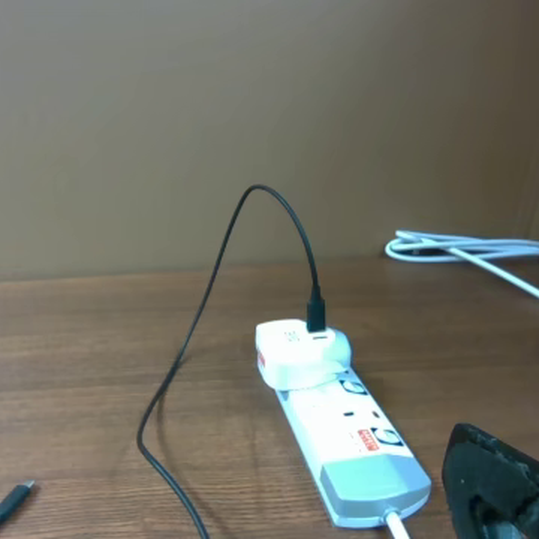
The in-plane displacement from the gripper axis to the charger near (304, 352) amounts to 0.07 m right and 0.14 m down.
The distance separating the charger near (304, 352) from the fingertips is 0.28 m.
